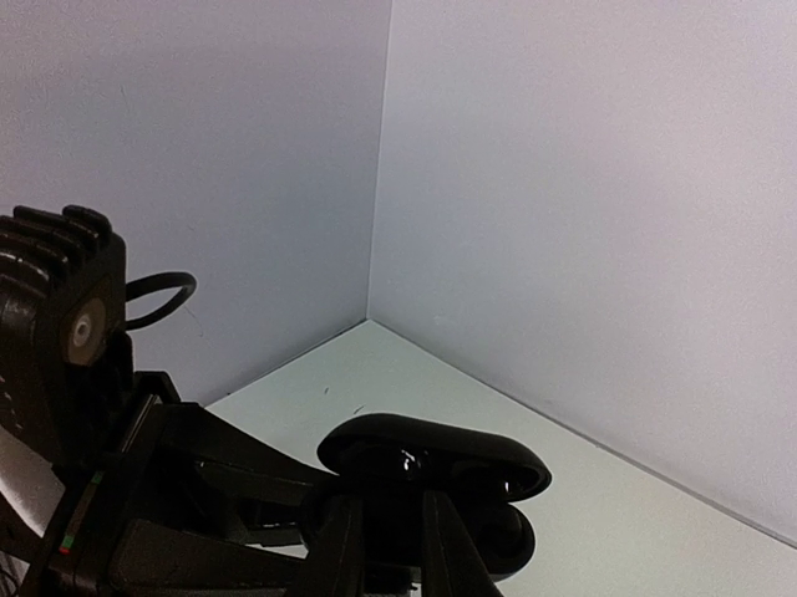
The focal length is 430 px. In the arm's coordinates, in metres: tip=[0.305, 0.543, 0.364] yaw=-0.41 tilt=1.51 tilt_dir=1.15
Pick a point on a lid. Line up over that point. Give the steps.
Lid: at (436, 450)
Spot straight below the gripper: (384, 533)
Offset right in the image ~ 0.013 m
Offset up in the image ~ 0.018 m
Image right, in the arm's axes = (cos(yaw), sin(yaw)) = (cos(-0.41), sin(-0.41)) = (0.917, -0.399)
Image up, in the arm's axes = (-sin(yaw), cos(yaw)) = (0.399, 0.917)
Move = offset right * image right + offset up * image up = 0.013 * (0.917, -0.399) + 0.018 * (0.399, 0.917) = (0.019, 0.011) m
Goal = tip + move = (0.305, 0.543) + (0.019, 0.011) = (0.324, 0.554) m
Length of the move = sqrt(0.019**2 + 0.011**2) = 0.022 m
Lined up before the move (within 0.02 m)? 0.022 >= 0.02, so no
